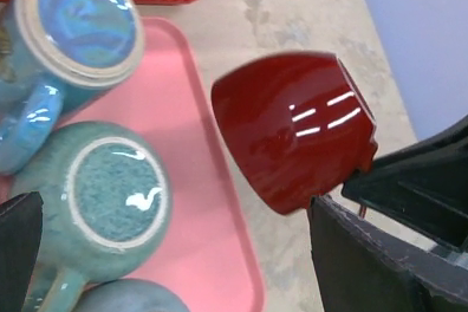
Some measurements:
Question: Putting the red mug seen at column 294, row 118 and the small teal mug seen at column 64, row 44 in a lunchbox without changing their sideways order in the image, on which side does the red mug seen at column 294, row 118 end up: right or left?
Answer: right

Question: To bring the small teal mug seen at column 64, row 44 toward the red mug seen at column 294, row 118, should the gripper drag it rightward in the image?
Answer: yes

